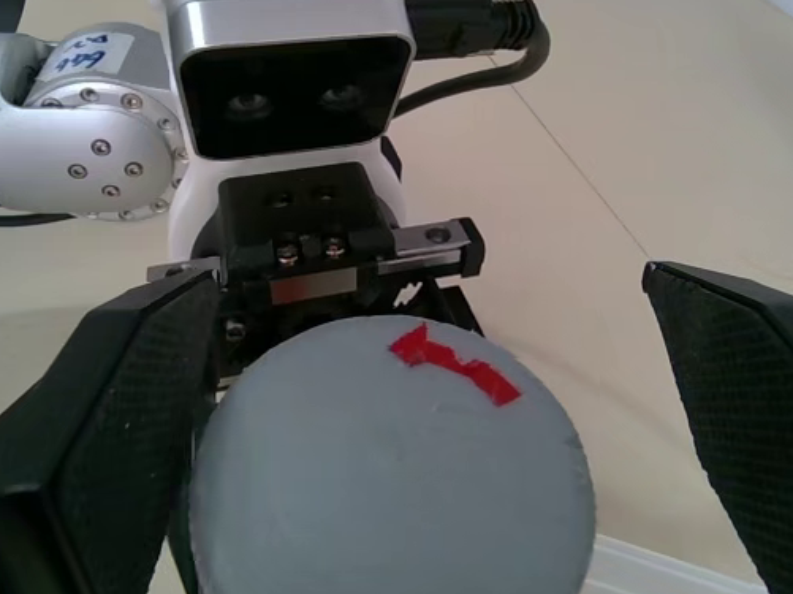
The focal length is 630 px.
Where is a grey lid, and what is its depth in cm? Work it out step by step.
Position in the image: (363, 483)
Opposite edges: (197, 463), (586, 463)
Apparent size = 586 − 197 = 389 px
Actual size ≈ 4.8 cm
Distance = focal length × actual size / apparent size = 630 × 4.8 / 389 = 7.8 cm
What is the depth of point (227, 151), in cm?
12.7
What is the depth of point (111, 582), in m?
0.062
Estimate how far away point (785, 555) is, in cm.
6.9
